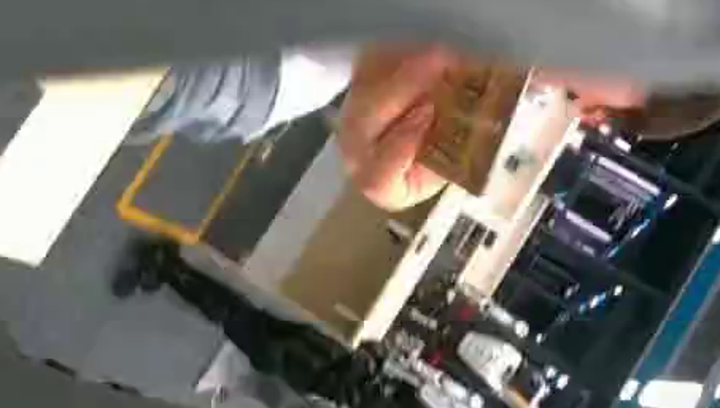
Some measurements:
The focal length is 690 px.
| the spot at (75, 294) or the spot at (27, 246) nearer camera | spot at (27, 246) |
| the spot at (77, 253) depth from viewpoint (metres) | 2.30 |
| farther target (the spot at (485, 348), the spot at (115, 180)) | spot at (485, 348) |
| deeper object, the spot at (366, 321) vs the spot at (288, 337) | spot at (366, 321) |
